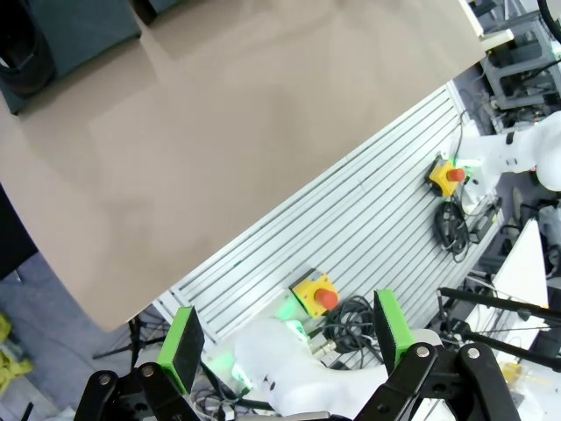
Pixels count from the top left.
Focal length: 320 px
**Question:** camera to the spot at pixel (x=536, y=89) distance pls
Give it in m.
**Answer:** 1.774 m

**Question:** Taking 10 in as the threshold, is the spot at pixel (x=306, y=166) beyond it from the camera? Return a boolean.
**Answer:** true

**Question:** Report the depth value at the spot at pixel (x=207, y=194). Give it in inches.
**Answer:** 18.6 in

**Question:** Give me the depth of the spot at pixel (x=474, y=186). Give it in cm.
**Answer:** 85.6 cm

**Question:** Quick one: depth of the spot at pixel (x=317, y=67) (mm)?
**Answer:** 534 mm

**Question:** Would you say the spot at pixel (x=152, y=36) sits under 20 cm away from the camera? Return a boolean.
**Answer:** false

